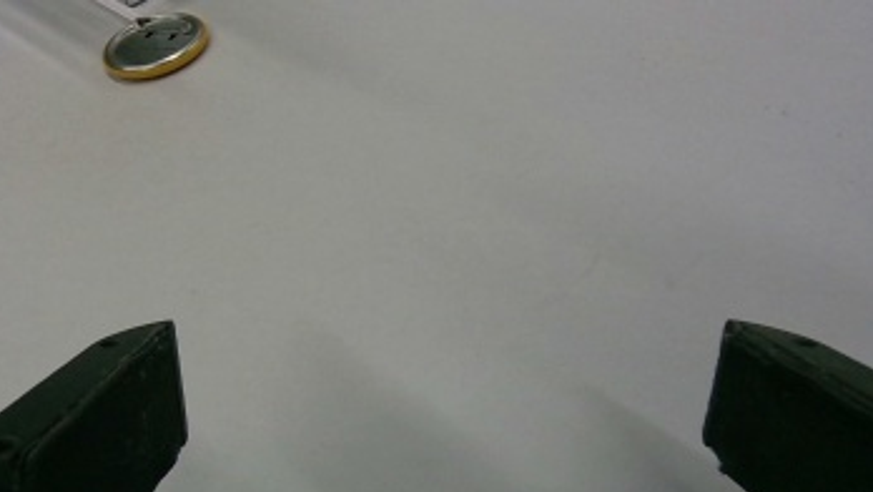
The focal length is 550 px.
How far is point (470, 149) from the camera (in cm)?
17.0
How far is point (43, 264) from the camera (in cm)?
16.5
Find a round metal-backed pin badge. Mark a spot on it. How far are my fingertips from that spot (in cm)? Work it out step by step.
Where the fingertips would meet: pixel (436, 332), depth ≈ 11.2 cm
Round metal-backed pin badge: pixel (156, 46), depth ≈ 22.1 cm
Ahead = object depth − fingertip depth = 22.1 − 11.2 = 10.9 cm
Right of the fingertips ≈ -10.5 cm
Down from the fingertips ≈ -11.0 cm
Distance = √(ahead² + right² + down²) = √(10.9² + (-10.5)² + (-11.0)²) = 18.7 cm
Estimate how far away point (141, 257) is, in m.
0.161
